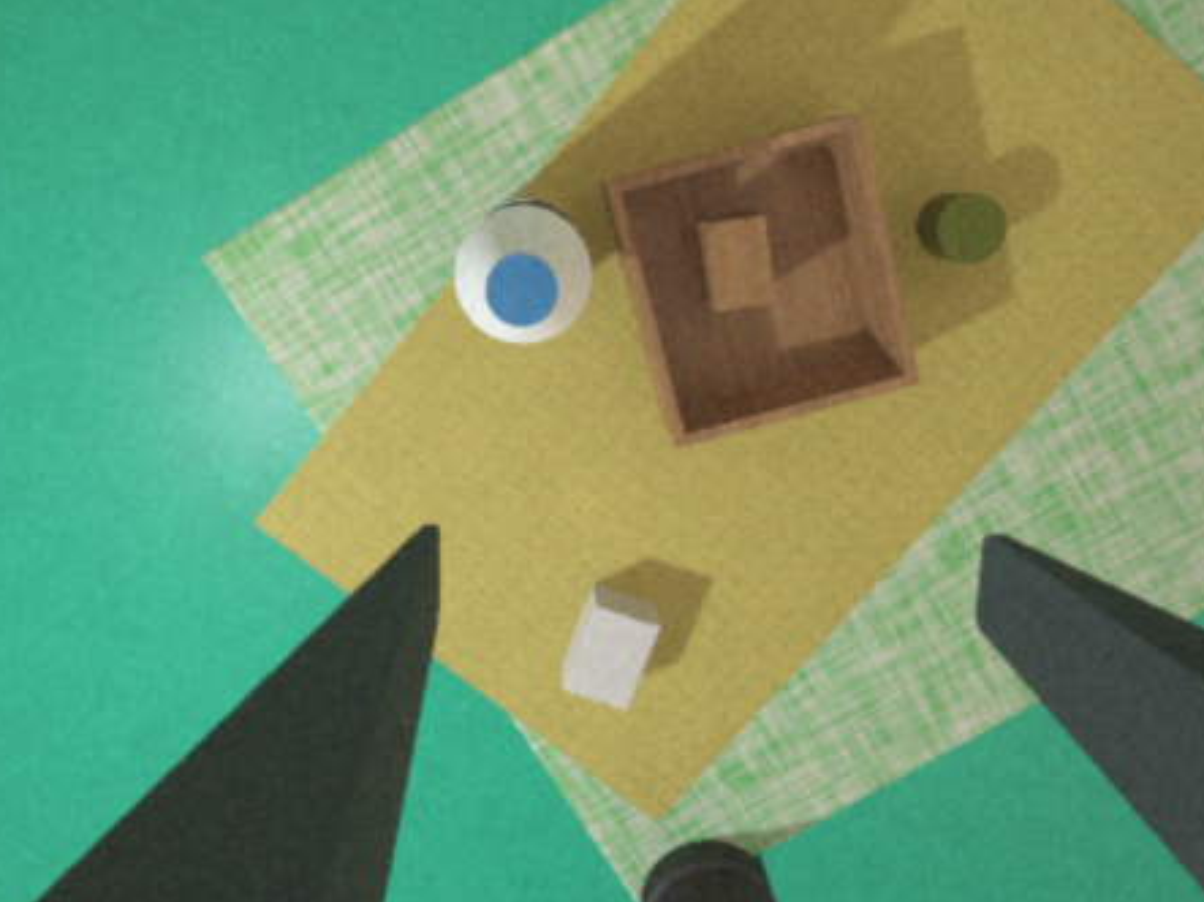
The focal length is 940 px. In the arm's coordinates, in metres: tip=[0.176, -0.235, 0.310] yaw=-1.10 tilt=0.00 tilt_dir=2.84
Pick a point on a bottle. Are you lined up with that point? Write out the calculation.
Bottle: at (523, 275)
Where the gripper would land: (584, 281)
Gap right in the image ≈ -0.028 m
Gap up in the image ≈ 0.007 m
Image right, in the arm's axes = (cos(yaw), sin(yaw)) = (cos(-1.10), sin(-1.10)) = (0.454, -0.891)
Image up, in the arm's axes = (-sin(yaw), cos(yaw)) = (0.891, 0.454)
Move = gap right · image right + gap up · image up = -0.028 · (0.454, -0.891) + 0.007 · (0.891, 0.454) = (-0.006, 0.028) m
Target = tip + move = (0.176, -0.235) + (-0.006, 0.028) = (0.170, -0.207) m
Length of the move = √((-0.006)² + 0.028²) = 0.029 m
Lined up (within 0.02 m)? 0.029 ≥ 0.02, so no
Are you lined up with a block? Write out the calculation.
Block: at (735, 259)
Where the gripper would land: (584, 281)
Gap right in the image ≈ 0.087 m
Gap up in the image ≈ 0.004 m
Image right, in the arm's axes = (cos(yaw), sin(yaw)) = (cos(-1.10), sin(-1.10)) = (0.454, -0.891)
Image up, in the arm's axes = (-sin(yaw), cos(yaw)) = (0.891, 0.454)
Move = gap right · image right + gap up · image up = 0.087 · (0.454, -0.891) + 0.004 · (0.891, 0.454) = (0.043, -0.076) m
Target = tip + move = (0.176, -0.235) + (0.043, -0.076) = (0.219, -0.311) m
Length of the move = √(0.043² + (-0.076)²) = 0.087 m
Lined up (within 0.02 m)? 0.087 ≥ 0.02, so no
